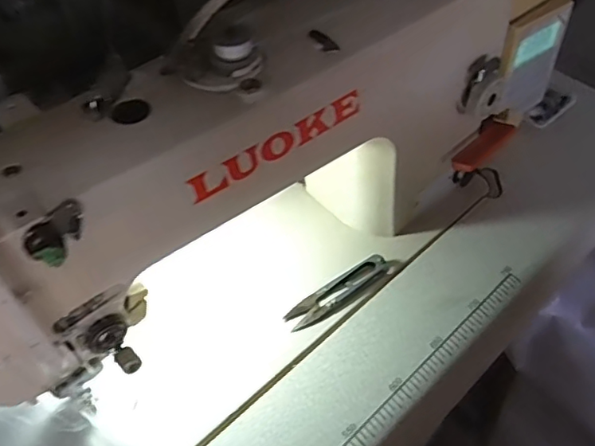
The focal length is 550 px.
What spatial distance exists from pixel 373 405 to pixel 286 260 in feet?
0.51

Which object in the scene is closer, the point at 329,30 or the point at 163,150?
the point at 163,150

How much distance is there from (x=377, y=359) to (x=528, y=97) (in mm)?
289

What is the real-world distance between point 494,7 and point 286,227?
26.8 cm

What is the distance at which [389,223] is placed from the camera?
50.6 cm

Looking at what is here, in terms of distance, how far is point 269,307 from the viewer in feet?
1.59

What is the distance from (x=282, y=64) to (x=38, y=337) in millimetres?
193

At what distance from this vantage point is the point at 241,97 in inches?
12.37

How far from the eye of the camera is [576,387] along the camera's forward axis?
591 millimetres

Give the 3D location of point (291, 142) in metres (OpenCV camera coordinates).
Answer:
(-0.003, -0.050, 0.344)

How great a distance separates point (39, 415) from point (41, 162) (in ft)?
0.70

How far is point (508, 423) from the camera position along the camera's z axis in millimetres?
717

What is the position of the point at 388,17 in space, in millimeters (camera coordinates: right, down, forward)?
(62, -139, 366)

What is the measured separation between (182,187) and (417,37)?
0.20 metres

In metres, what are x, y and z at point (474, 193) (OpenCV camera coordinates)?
(0.182, -0.031, 0.545)

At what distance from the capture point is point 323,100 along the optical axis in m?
0.35

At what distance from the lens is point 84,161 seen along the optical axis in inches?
11.51

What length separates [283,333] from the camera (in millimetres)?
464

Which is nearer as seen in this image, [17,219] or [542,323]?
[17,219]

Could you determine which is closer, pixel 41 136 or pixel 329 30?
pixel 41 136

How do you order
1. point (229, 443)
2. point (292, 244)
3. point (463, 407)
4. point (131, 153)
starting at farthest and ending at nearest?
point (463, 407) > point (292, 244) > point (229, 443) > point (131, 153)

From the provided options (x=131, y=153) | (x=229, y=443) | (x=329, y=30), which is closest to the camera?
(x=131, y=153)

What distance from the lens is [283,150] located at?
343 mm
